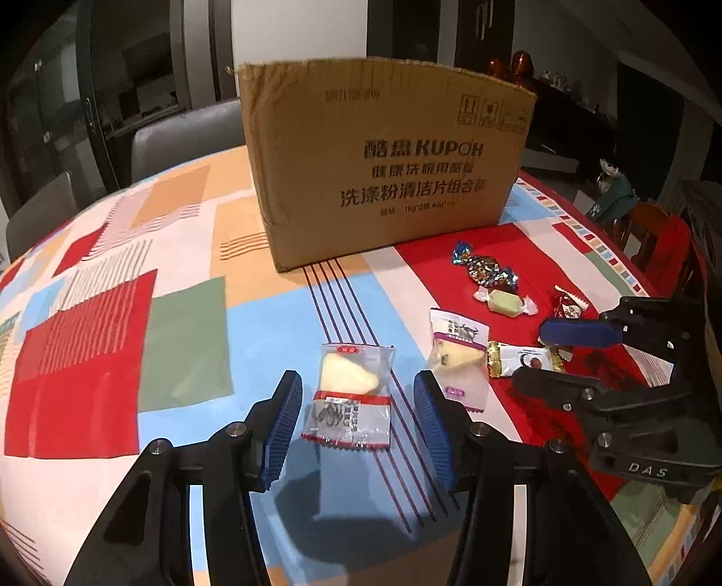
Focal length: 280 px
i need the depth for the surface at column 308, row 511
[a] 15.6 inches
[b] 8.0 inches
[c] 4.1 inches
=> c
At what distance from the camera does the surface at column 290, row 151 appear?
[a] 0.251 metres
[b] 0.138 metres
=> b
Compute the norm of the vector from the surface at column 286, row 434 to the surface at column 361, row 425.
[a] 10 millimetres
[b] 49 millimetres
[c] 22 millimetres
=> b
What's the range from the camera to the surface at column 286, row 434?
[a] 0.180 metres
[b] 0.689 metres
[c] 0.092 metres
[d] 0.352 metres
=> c
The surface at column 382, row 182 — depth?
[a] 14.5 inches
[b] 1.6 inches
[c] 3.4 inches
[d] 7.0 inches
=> d
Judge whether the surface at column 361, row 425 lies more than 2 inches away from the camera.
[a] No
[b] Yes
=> b
